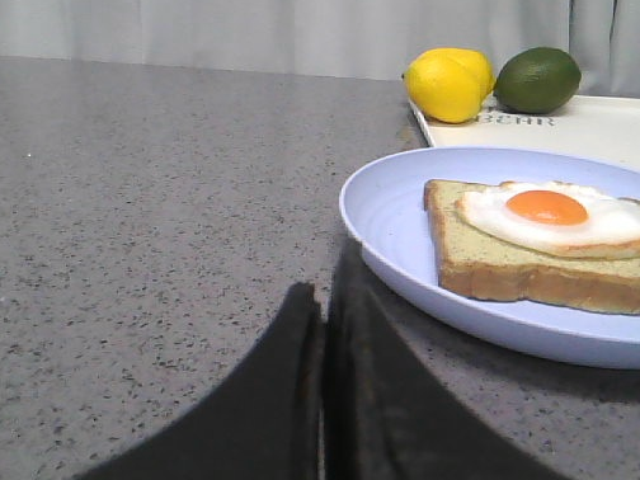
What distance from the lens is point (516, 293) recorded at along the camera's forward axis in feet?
0.963

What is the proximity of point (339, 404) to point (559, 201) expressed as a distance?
25.9 centimetres

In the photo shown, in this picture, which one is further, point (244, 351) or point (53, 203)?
point (53, 203)

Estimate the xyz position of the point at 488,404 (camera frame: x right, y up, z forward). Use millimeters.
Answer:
(64, -62, 241)

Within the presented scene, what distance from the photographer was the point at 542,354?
246 mm

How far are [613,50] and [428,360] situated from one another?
0.641 metres

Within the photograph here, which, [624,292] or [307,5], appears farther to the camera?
[307,5]

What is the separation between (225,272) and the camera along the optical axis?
32.1 cm

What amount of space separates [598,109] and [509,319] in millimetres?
513

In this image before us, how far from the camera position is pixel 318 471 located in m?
0.086

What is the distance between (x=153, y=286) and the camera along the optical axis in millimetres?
306

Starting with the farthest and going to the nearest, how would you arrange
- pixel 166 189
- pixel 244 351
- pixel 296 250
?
pixel 166 189 > pixel 296 250 > pixel 244 351

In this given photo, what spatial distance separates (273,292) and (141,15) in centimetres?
54.4

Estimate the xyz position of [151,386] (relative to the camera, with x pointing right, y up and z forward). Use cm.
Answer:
(-6.3, -5.5, 24.3)

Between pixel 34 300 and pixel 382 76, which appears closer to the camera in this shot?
pixel 34 300

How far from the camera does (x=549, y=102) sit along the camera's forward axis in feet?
1.997

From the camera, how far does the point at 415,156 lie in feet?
1.334

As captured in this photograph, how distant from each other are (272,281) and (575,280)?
0.472 ft

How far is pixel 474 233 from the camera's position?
0.316 m

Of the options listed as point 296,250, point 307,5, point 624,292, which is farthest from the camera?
point 307,5

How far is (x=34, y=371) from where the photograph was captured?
0.813 feet

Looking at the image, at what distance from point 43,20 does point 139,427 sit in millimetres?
658

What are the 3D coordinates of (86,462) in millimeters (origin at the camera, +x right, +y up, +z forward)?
(-74, -71, 210)
